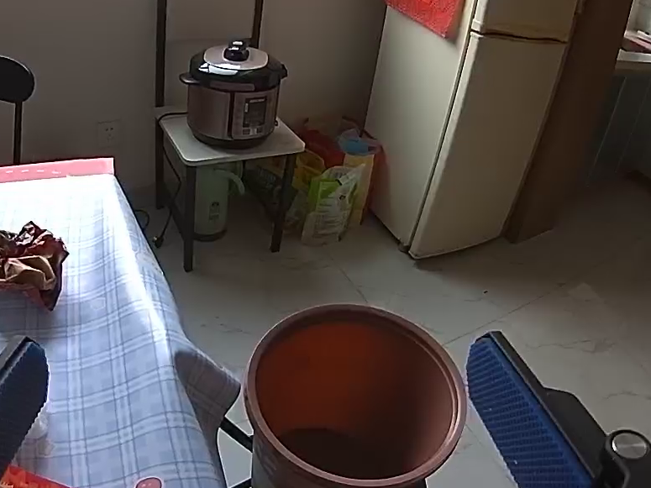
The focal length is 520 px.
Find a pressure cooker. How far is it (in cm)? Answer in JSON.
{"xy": [233, 83], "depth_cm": 138.2}
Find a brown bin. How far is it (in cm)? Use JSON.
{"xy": [354, 401], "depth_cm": 69.2}
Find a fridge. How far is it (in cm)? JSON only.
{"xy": [457, 110], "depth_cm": 147.7}
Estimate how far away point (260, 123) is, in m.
1.48
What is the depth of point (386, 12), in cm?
172.2
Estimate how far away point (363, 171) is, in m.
1.81
